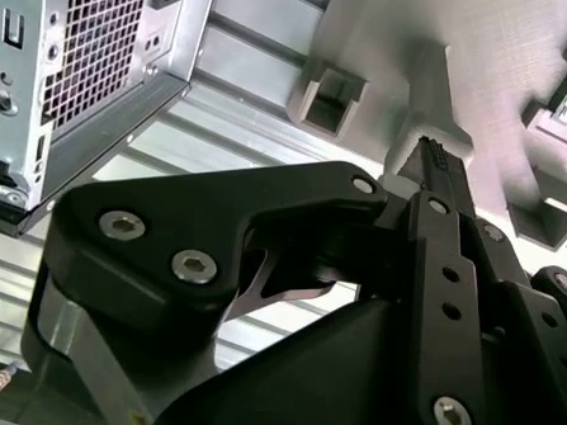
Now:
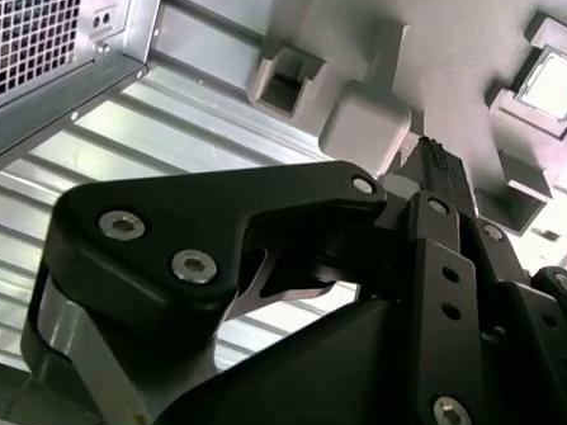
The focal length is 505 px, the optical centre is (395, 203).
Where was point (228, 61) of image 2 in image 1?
[270, 80]
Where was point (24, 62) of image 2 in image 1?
[89, 89]
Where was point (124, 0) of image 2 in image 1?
[173, 22]
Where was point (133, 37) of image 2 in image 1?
[178, 57]
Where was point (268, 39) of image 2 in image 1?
[311, 60]
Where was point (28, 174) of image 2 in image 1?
hidden
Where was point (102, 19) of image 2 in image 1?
[152, 42]
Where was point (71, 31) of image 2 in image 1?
[128, 56]
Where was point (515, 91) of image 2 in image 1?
[553, 111]
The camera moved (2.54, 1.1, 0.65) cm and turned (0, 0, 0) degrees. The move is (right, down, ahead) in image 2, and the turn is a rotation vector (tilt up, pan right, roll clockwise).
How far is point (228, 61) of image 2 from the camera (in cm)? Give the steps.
Match in image 1: (270, 80)
Lens distortion: small
Corrected for the turn = (270, 80) rotated by (0, 0, 0) degrees = (270, 80)
Disparity in x = 270 - 228 = 42 px
Pixels from centre = 270 - 395 = -125 px
Depth = (focal length × move right - pixels from centre × move ahead) / disparity = (505 × 2.54 - (-125) × 0.65) / 42 = (1282.7 - (-81.25)) / 42 = 1363.95 / 42 = 32.5 cm
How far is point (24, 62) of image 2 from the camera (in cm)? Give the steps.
Match in image 1: (89, 89)
Lens distortion: too large to triangulate
Estimated depth ≈ 22.3 cm
